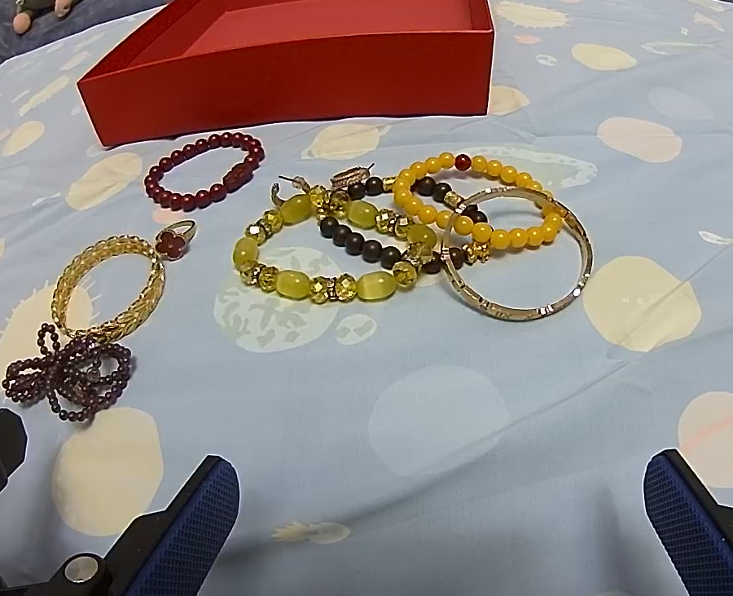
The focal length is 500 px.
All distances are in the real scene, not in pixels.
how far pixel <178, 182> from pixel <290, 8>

Somewhere around 0.256 meters.

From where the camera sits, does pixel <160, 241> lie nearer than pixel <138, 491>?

No.

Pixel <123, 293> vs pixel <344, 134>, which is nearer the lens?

Closer: pixel <123, 293>

